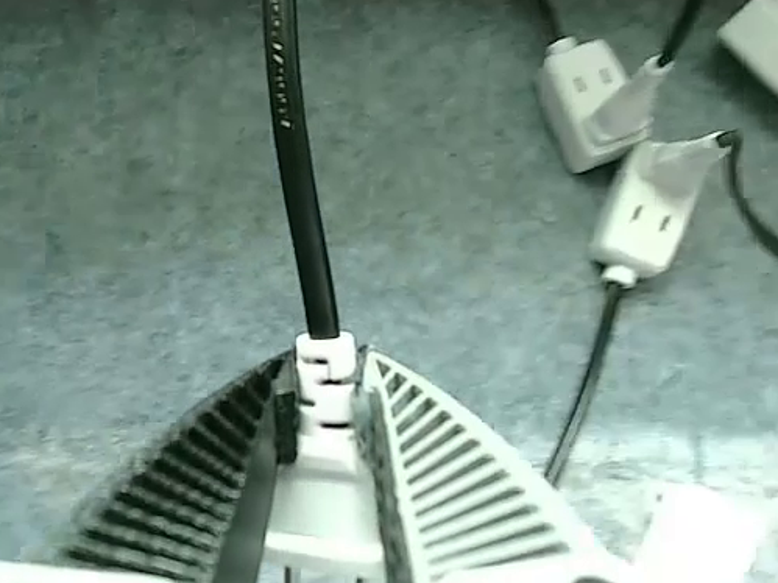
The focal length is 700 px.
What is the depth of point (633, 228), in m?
0.28
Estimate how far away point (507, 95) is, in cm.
31.1
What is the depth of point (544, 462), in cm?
27.3
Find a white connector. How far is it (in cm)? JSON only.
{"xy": [596, 108], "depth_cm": 28.8}
